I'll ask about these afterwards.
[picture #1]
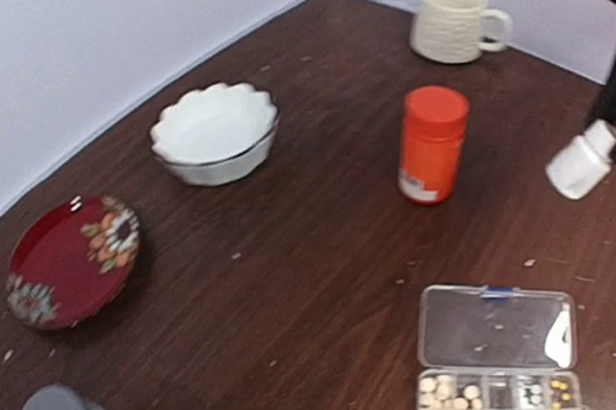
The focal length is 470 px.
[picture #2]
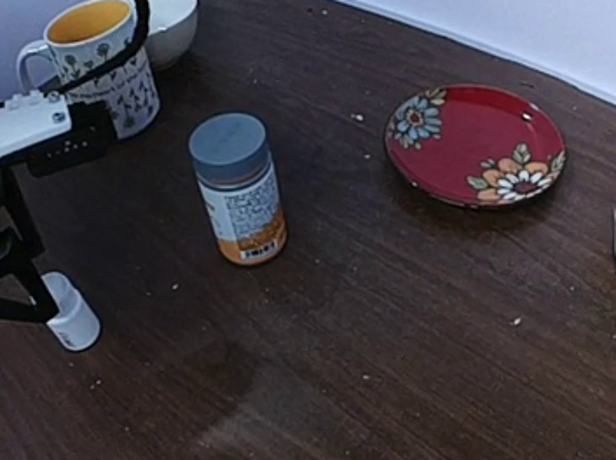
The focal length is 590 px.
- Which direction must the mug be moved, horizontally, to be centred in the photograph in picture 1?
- Left
